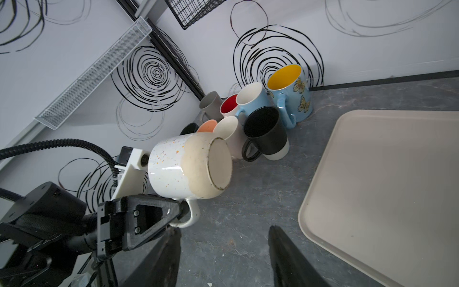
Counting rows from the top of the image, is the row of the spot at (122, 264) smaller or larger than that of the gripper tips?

The row number is larger for the spot at (122, 264).

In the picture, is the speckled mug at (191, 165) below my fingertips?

No.

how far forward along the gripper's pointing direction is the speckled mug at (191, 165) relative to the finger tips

Estimated 9.6 centimeters.

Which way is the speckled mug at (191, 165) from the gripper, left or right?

Should be left.

